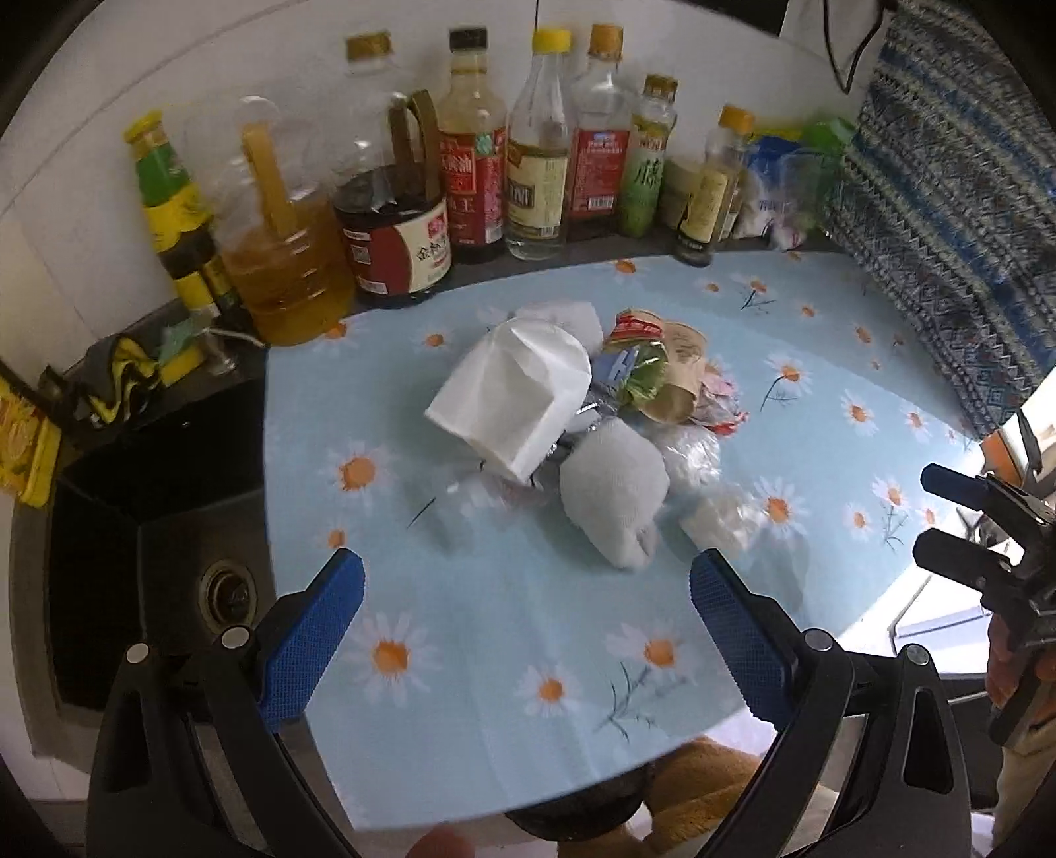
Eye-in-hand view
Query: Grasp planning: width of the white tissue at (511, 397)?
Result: 7.1 cm
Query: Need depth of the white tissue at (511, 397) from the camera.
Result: 22.2 cm
